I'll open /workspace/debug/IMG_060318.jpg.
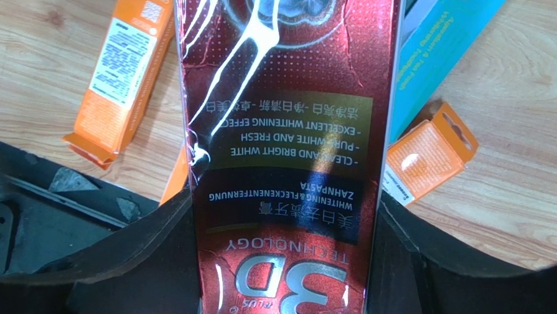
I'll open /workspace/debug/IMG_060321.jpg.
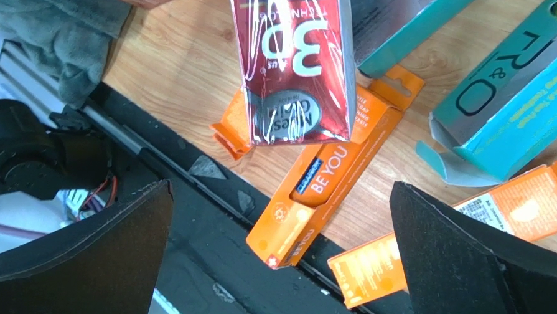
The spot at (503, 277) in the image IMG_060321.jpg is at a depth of 0.073 m.
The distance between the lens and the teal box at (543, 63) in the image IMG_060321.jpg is 0.216 m.
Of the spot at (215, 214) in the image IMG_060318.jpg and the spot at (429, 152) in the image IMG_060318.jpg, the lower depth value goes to the spot at (215, 214) in the image IMG_060318.jpg.
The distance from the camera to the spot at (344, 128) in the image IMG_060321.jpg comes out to 0.207 m.
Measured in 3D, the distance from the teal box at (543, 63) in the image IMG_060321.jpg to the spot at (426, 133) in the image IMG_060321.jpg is 0.095 m.
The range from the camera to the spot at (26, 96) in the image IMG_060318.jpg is 0.334 m.
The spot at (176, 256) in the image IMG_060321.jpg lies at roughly 0.416 m from the camera.
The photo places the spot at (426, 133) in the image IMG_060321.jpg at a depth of 0.298 m.
